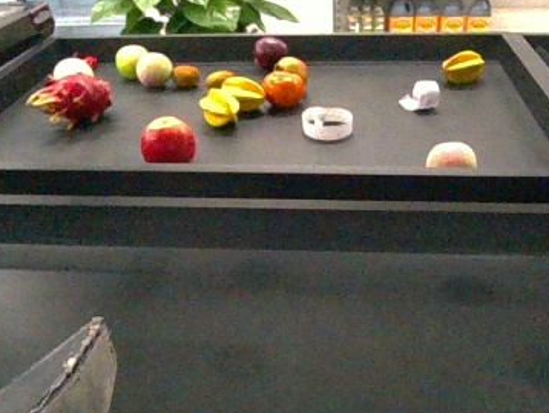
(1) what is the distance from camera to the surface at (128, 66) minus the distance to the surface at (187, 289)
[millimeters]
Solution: Depth difference is 683 mm.
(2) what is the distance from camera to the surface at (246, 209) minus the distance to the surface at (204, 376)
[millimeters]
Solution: Depth difference is 163 mm.
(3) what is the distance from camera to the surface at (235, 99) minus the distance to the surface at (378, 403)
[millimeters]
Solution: Depth difference is 632 mm.
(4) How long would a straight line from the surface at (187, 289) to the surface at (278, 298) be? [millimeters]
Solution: About 119 mm, straight-line.
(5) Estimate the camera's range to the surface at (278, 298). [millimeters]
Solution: Approximately 773 mm.
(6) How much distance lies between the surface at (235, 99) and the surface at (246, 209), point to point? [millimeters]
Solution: About 484 mm apart.
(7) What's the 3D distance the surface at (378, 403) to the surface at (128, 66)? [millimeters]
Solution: About 1107 mm, straight-line.
